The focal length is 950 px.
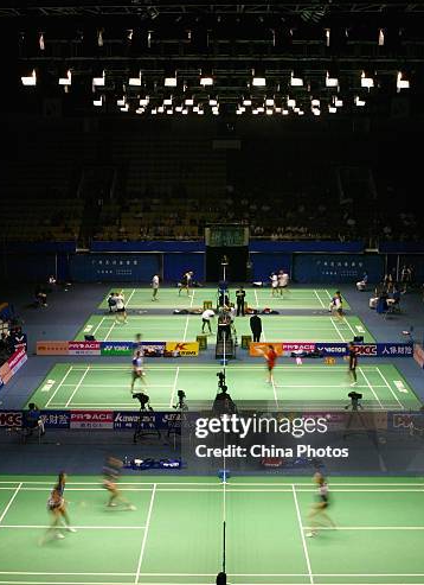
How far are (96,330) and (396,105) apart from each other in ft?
106

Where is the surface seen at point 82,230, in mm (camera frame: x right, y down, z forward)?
(-8259, -3920, 60508)

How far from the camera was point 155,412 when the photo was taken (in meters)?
26.9

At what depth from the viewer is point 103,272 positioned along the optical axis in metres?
57.7

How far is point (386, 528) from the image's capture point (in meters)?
21.1

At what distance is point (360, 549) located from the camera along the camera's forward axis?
1996 cm

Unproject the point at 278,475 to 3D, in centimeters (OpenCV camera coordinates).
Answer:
(174, 475, 2456)

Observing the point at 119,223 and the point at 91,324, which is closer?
the point at 91,324

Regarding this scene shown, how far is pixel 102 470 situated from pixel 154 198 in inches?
1597

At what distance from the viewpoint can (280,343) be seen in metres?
37.0

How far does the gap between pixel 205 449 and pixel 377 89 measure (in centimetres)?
3627

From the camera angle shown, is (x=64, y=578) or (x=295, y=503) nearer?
(x=64, y=578)

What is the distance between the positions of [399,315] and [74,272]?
69.0ft

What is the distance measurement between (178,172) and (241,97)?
15.8 m

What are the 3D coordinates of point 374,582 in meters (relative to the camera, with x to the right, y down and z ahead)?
(3.20, 5.69, 18.52)

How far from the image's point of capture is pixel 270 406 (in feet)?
77.4

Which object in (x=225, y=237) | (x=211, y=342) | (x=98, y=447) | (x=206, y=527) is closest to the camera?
(x=206, y=527)

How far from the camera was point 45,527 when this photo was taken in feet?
69.5

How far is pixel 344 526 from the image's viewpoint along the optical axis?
2120 cm

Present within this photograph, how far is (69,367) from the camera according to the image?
35.7m

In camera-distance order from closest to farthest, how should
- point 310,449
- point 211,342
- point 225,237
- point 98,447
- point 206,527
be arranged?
point 310,449, point 206,527, point 98,447, point 211,342, point 225,237

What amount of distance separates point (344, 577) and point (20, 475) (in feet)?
30.7

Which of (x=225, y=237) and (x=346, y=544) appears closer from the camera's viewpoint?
(x=346, y=544)
